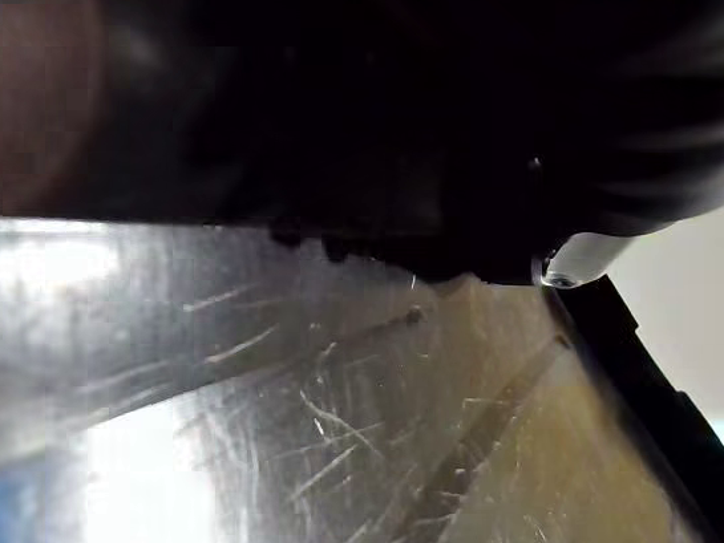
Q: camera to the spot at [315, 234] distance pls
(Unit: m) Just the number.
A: 0.078
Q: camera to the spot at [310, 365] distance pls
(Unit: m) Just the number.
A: 0.073
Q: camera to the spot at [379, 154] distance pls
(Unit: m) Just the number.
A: 0.078
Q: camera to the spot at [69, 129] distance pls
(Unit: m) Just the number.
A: 0.050
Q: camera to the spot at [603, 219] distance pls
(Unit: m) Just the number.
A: 0.069
